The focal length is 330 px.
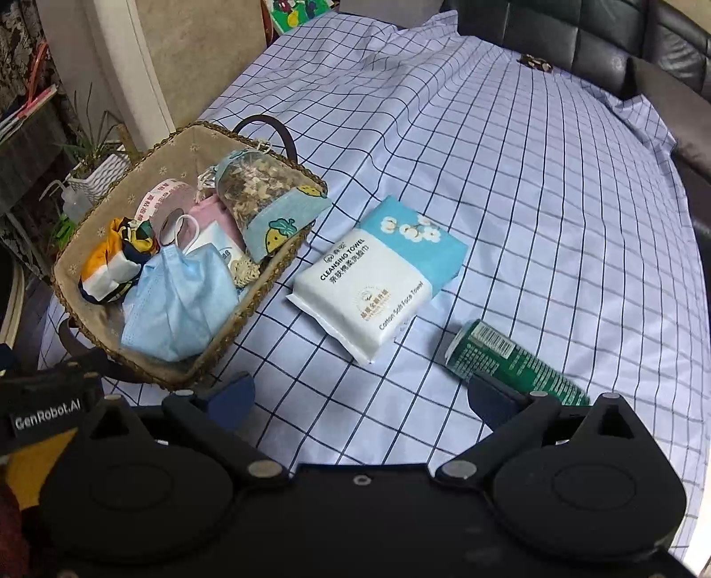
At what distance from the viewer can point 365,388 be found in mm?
298

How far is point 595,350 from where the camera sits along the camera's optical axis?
0.300 metres

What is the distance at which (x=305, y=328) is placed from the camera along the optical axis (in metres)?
0.328

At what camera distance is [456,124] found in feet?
1.513

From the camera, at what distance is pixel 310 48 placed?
0.606 m

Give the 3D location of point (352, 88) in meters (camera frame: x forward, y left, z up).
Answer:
(0.464, 0.019, 0.329)

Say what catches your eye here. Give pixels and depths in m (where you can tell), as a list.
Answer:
- tape roll (164, 200): 0.249 m
- green can (510, 360): 0.264 m
- woven basket (111, 195): 0.239 m
- blue checked cloth (533, 177): 0.408 m
- dark leather sofa (622, 40)

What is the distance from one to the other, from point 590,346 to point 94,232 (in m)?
0.522

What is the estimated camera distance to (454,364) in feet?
0.943

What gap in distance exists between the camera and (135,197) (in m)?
0.267

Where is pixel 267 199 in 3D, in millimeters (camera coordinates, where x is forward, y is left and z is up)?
(259, 79, 76)

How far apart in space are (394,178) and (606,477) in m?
0.408

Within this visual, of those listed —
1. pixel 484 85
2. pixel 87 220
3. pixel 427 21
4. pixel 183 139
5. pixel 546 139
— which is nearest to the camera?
pixel 87 220

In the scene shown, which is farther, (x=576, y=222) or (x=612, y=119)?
(x=612, y=119)

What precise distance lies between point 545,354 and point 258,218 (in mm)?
309

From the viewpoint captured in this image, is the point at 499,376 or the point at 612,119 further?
the point at 612,119

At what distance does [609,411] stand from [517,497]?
47 mm

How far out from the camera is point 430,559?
0.116ft
